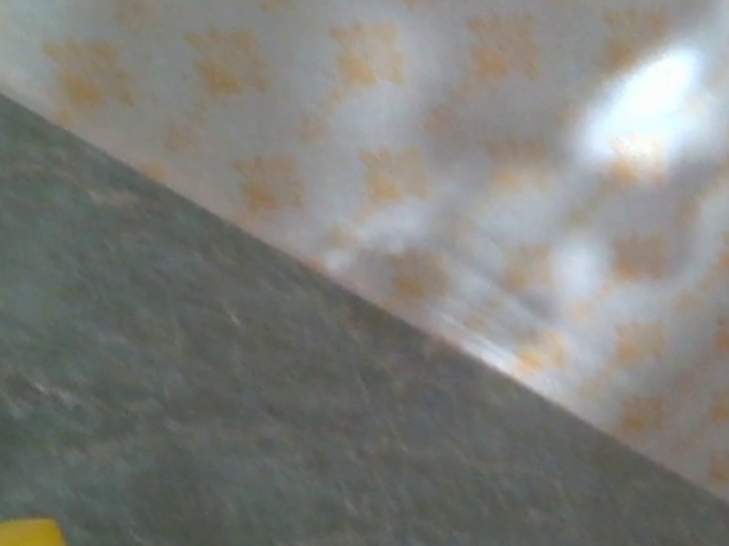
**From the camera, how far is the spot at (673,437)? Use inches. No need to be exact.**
Roughly 29 inches from the viewpoint.

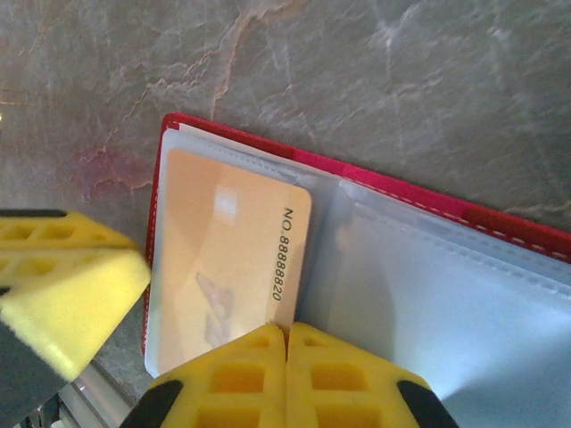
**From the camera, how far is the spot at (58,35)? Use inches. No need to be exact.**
Roughly 7 inches from the viewpoint.

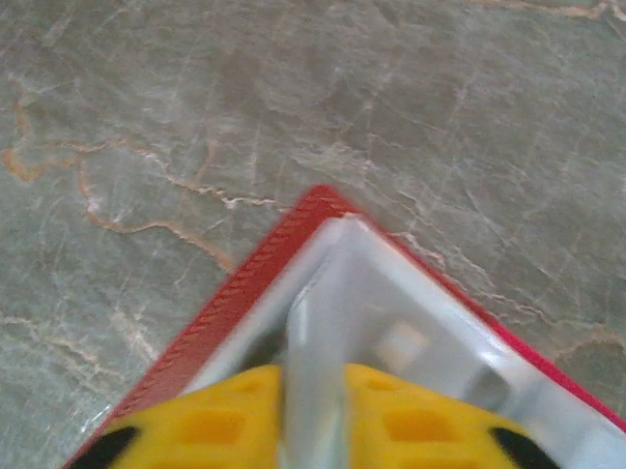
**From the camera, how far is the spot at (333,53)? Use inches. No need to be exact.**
Roughly 5 inches from the viewpoint.

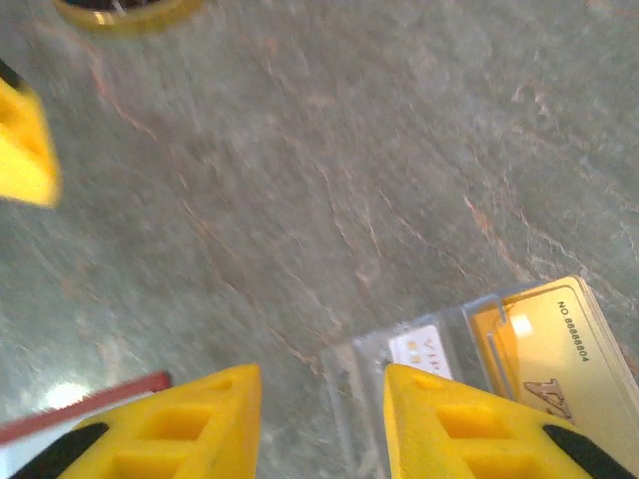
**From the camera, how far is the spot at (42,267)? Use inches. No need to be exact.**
Roughly 11 inches from the viewpoint.

